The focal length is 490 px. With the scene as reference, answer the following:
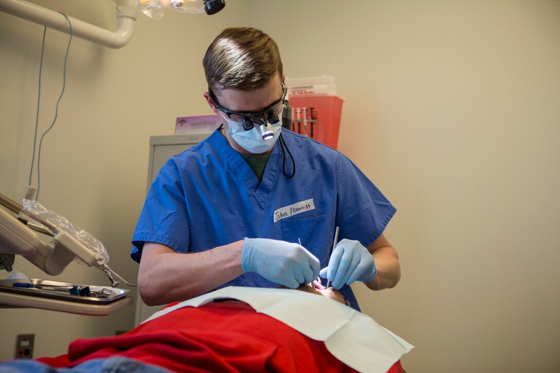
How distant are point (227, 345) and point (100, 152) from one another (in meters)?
1.63

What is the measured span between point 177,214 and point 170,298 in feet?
0.80

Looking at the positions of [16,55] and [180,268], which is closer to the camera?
[180,268]

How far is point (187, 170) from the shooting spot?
59.6 inches

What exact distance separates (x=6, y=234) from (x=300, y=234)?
0.81m

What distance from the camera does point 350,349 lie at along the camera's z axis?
1.02 metres

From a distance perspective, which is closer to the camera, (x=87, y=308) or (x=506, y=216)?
(x=87, y=308)

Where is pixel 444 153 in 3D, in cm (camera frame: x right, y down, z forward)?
(81, -16, 240)

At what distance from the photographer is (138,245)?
1.47 meters

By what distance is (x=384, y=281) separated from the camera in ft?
4.96

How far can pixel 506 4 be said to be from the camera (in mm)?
2314

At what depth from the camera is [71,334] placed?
82.4 inches

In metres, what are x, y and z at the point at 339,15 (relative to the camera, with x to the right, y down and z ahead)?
(0.34, -0.97, 2.78)

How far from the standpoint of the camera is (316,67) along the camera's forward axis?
2.83 meters

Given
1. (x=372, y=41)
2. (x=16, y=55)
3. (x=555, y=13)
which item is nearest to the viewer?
(x=16, y=55)

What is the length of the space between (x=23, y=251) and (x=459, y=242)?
1890 millimetres

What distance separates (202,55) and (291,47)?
20.9 inches

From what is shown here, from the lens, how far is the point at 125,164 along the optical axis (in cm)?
234

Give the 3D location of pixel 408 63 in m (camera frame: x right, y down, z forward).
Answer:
(0.66, -0.64, 2.53)

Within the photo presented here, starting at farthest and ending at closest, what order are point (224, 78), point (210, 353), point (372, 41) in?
point (372, 41) > point (224, 78) > point (210, 353)

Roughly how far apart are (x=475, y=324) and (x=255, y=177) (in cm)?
139

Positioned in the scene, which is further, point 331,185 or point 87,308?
point 331,185

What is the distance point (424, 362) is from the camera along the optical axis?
2361 millimetres
